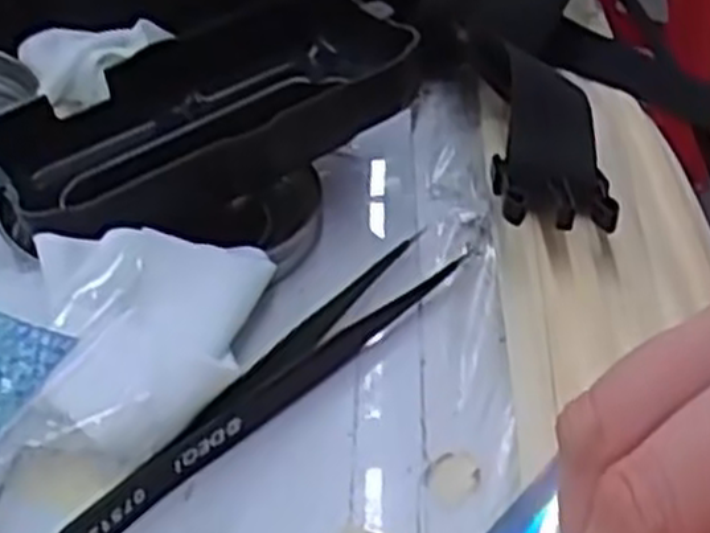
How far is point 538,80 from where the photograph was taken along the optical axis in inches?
11.70

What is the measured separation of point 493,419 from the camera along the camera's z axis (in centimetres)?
22.4

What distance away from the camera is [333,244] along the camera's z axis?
28.0cm

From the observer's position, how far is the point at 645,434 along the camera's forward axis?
0.484ft

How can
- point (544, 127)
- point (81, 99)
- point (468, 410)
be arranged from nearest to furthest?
point (468, 410)
point (544, 127)
point (81, 99)

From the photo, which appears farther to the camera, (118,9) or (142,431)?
(118,9)

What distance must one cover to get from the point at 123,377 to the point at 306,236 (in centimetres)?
7.5

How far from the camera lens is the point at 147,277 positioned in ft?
0.789

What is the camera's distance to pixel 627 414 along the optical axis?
0.150 metres

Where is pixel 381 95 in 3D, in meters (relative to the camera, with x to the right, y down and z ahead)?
(0.007, -0.043, 0.279)

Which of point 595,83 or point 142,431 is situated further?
point 595,83

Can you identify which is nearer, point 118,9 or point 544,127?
point 544,127

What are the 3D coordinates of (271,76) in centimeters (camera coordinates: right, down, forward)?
(-2.3, -5.3, 30.9)

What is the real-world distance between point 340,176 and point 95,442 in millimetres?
122

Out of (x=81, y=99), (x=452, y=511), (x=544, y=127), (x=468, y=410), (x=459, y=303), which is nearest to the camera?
(x=452, y=511)

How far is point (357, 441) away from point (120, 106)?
0.400 feet

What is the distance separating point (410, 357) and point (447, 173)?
0.083 m

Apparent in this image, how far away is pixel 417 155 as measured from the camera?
325mm

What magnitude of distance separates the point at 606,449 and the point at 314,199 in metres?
0.153

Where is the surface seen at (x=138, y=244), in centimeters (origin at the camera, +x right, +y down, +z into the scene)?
(-4.8, -0.4, 24.4)

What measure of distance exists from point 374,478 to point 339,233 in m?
0.088

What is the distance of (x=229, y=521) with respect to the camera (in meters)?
0.204

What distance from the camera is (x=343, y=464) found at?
217mm
